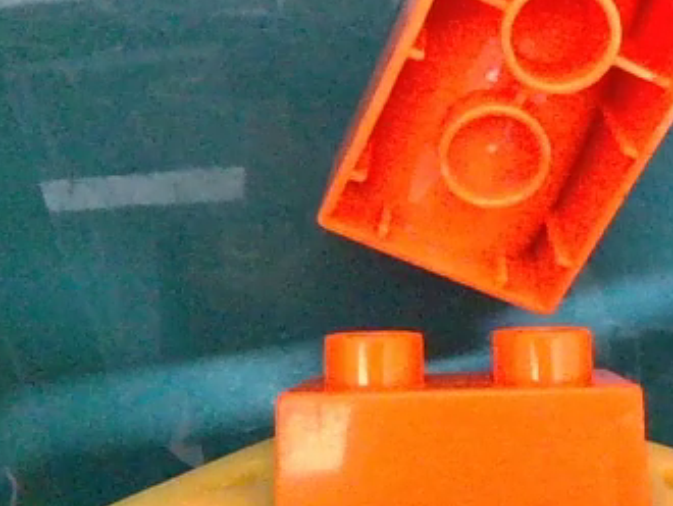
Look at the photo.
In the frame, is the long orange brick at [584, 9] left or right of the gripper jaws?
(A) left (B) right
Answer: B
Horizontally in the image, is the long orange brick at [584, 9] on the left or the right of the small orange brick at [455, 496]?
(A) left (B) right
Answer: B
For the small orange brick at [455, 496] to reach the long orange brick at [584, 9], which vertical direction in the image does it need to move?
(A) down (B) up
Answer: B
